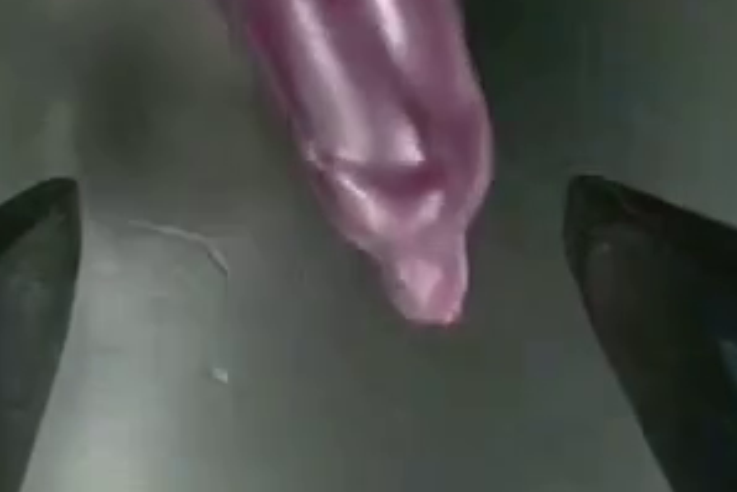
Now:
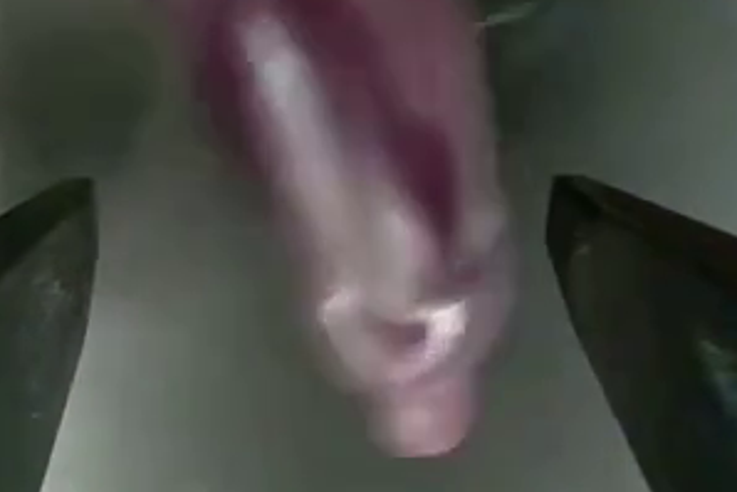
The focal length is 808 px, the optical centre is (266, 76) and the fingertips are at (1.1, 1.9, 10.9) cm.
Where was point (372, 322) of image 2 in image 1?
[374, 175]
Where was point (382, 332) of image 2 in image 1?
[382, 185]
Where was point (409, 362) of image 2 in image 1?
[407, 218]
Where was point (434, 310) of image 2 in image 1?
[423, 171]
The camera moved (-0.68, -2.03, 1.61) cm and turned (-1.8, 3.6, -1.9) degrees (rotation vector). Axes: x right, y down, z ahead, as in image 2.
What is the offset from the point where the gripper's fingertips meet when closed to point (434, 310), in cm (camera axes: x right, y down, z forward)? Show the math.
In image 1: (423, 171)
Lens distortion: small
Without the rotation = (423, 171) rotated by (1.8, -3.6, 1.9) degrees = (368, 149)
Shift in y = 149 - 310 = -161 px
Pixels from centre = 149 - 76 = 73 px
Depth = (focal length * move down - pixels from centre * move ahead) / shift = (808 * (-2.03) - 73 * 1.61) / (-161) = (-1640.24 - 117.53) / (-161) = -1757.77 / (-161) = 10.9 cm
Right of the camera = (x - centre x) * depth / focal length = (434 - 266) * 10.9 / 808 = 2.3 cm
Down from the camera = (y - centre y) * depth / focal length = (310 - 76) * 10.9 / 808 = 3.2 cm
Offset = (right, down, depth) - fingertips = (2.3, 3.2, 10.9) - (1.1, 1.9, 10.9) = (1.2, 1.3, 0.0) cm
Between the fingers? maybe
